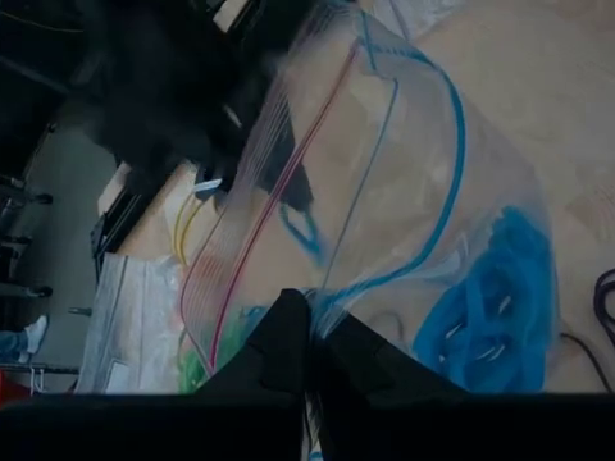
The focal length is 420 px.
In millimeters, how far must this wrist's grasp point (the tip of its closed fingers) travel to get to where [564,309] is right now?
193

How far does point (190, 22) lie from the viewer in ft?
0.723

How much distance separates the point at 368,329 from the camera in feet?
0.265

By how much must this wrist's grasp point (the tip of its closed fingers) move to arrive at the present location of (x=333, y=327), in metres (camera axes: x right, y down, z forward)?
(0.005, -0.001, -0.027)

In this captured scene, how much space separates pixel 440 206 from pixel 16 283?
403.8 cm

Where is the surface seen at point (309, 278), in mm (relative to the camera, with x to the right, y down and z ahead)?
(1, 42, 367)

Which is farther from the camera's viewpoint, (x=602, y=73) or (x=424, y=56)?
(x=424, y=56)

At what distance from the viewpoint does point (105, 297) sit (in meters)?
0.409

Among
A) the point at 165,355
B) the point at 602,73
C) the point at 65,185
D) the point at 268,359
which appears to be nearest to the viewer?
the point at 268,359

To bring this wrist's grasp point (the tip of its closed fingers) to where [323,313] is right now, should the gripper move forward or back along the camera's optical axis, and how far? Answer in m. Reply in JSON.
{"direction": "back", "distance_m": 0.021}

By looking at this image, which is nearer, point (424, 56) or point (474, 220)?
point (474, 220)

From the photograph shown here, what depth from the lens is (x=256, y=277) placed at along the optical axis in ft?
1.342

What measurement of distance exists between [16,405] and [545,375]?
26.3 centimetres

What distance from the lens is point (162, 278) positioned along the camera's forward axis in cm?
47.6

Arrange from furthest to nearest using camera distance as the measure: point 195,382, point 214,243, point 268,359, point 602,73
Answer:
1. point 214,243
2. point 195,382
3. point 602,73
4. point 268,359

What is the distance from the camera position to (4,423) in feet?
0.108

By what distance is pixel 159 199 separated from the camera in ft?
2.027

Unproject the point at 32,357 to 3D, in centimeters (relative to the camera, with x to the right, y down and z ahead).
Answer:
(-206.4, 95.9, 291.3)

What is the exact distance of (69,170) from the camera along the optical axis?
138.36 inches

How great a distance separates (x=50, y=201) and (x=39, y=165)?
1041mm

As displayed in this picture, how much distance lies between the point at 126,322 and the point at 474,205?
33.9cm

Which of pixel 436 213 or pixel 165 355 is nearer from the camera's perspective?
pixel 436 213

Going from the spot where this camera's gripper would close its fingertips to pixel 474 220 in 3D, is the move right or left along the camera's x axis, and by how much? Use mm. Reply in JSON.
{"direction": "right", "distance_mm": 109}

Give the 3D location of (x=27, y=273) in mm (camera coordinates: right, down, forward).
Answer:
(-2538, 389, 3523)

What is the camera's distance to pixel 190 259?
485 mm

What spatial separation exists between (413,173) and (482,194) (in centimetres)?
5.8

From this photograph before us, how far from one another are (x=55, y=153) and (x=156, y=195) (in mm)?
4175
